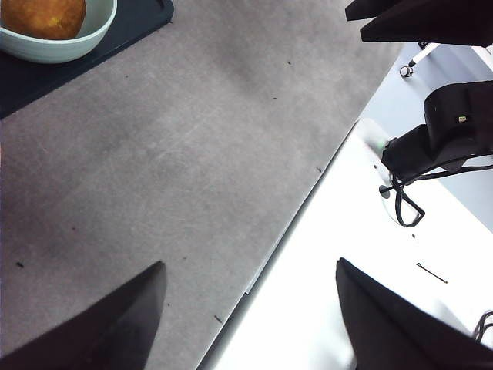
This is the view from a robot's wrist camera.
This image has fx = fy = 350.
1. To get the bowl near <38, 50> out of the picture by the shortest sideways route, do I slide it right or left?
Left
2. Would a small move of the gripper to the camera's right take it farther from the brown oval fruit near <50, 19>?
Yes
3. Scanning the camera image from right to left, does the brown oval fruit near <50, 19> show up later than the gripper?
Yes
